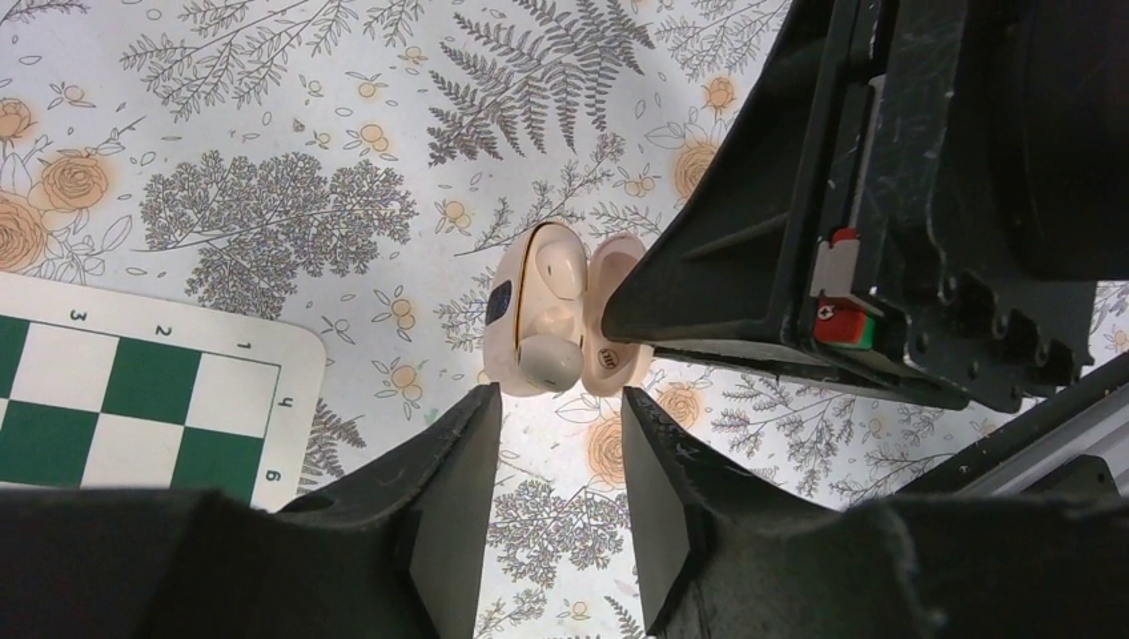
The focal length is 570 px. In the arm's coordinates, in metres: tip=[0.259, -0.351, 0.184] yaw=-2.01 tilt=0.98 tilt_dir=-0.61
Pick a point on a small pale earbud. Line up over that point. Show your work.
Small pale earbud: pixel (550, 358)
Where the gripper would land: (550, 396)
Gap right in the image: about -0.001 m
Gap up in the image: about 0.011 m
Image right, in the arm's axes = (cos(yaw), sin(yaw)) = (cos(-2.01), sin(-2.01)) = (-0.425, -0.905)
Image up, in the arm's axes = (-sin(yaw), cos(yaw)) = (0.905, -0.425)
Move = gap right * image right + gap up * image up = -0.001 * (-0.425, -0.905) + 0.011 * (0.905, -0.425) = (0.010, -0.004) m
Target = tip + move = (0.259, -0.351) + (0.010, -0.004) = (0.269, -0.355) m
Distance to move = sqrt(0.010^2 + (-0.004)^2) = 0.011 m
Already lined up (within 0.02 m)? 0.011 < 0.02, so yes
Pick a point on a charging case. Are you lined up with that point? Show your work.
Charging case: pixel (617, 362)
Where the gripper would land: (550, 396)
Gap right in the image: about 0.022 m
Gap up in the image: about 0.009 m
Image right, in the arm's axes = (cos(yaw), sin(yaw)) = (cos(-2.01), sin(-2.01)) = (-0.425, -0.905)
Image up, in the arm's axes = (-sin(yaw), cos(yaw)) = (0.905, -0.425)
Move = gap right * image right + gap up * image up = 0.022 * (-0.425, -0.905) + 0.009 * (0.905, -0.425) = (-0.001, -0.024) m
Target = tip + move = (0.259, -0.351) + (-0.001, -0.024) = (0.258, -0.375) m
Distance to move = sqrt((-0.001)^2 + (-0.024)^2) = 0.024 m
Lined up (within 0.02 m)? 0.024 >= 0.02, so no
